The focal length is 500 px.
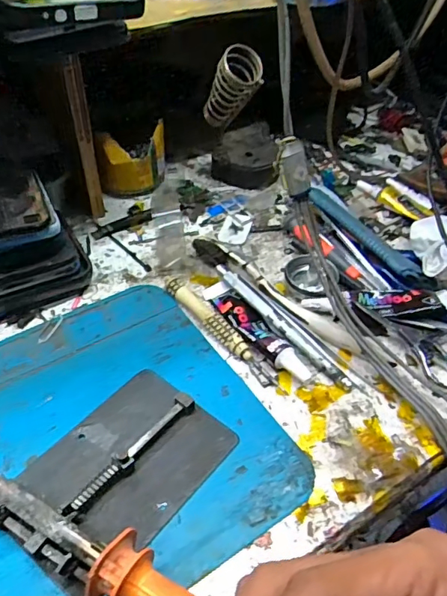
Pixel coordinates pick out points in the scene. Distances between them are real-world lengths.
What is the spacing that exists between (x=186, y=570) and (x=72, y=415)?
0.376ft

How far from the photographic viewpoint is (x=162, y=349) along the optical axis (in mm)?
343

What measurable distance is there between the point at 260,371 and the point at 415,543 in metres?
0.196

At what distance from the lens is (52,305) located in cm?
36.9

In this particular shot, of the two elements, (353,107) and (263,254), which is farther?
(353,107)

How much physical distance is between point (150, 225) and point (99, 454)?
0.213 m

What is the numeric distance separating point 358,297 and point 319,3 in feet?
0.812

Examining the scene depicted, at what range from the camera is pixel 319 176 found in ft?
1.665

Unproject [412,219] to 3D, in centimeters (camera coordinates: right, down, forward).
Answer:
(17.2, -7.1, 44.9)

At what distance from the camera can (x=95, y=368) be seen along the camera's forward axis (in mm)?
328

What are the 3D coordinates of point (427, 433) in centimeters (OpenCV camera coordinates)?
(12.9, 8.5, 30.4)

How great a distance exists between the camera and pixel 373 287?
38.9 centimetres

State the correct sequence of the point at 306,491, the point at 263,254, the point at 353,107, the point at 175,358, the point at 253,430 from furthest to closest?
1. the point at 353,107
2. the point at 263,254
3. the point at 175,358
4. the point at 253,430
5. the point at 306,491

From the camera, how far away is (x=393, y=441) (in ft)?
0.980

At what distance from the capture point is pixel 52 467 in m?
0.276

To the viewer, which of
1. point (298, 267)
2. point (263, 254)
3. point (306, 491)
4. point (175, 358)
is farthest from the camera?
point (263, 254)

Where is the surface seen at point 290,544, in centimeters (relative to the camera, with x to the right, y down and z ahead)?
(3.5, 13.1, 25.5)

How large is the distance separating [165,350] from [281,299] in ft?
0.301

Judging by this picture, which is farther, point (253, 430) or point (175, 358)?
point (175, 358)

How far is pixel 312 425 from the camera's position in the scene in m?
0.306

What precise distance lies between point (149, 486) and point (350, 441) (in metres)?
0.122

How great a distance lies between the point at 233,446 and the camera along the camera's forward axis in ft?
0.957
